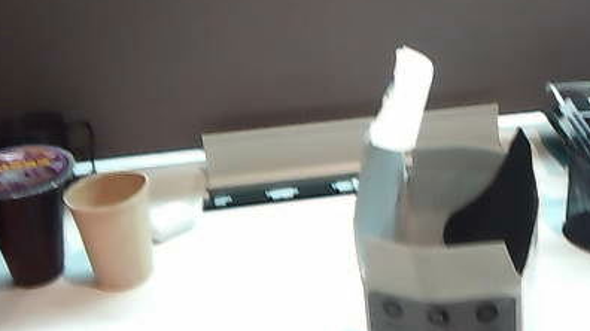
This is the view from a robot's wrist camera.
the paper cup at column 106, row 205 length estimate: 10.5 cm
the paper cup at column 106, row 205 physical width: 5.8 cm
